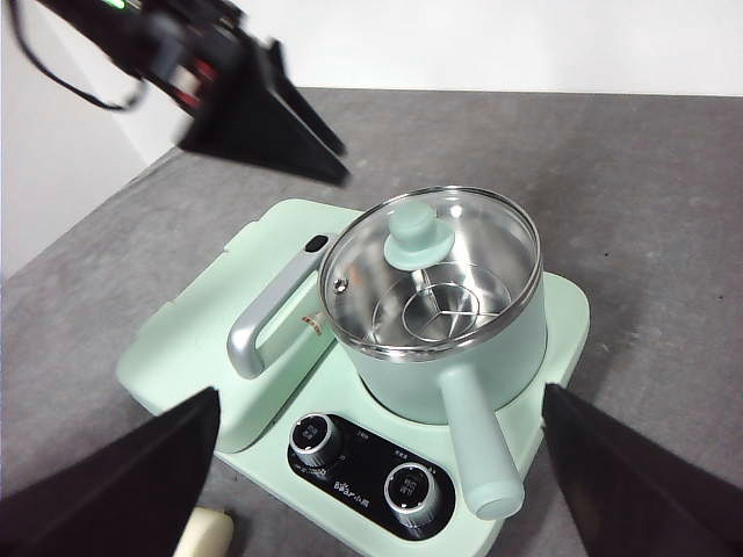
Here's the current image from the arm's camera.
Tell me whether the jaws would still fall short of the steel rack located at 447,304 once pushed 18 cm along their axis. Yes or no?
Yes
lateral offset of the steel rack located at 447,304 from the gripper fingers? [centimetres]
4.8 right
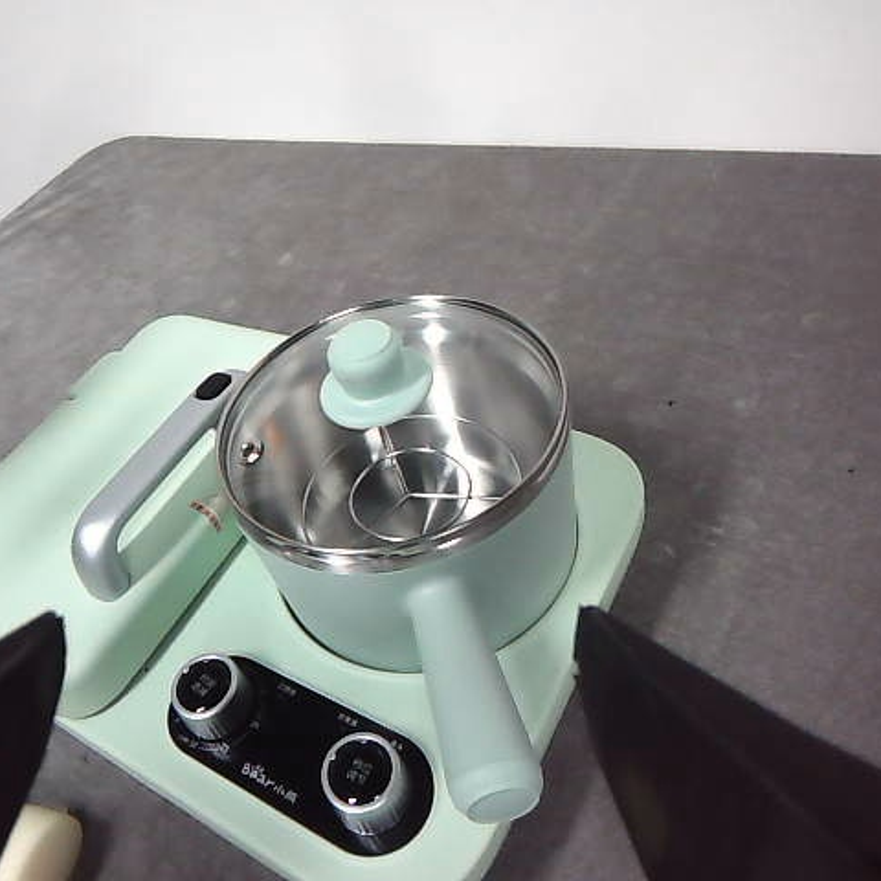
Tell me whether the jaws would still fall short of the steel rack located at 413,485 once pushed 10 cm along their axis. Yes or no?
Yes
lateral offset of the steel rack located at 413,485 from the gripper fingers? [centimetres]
4.3 right
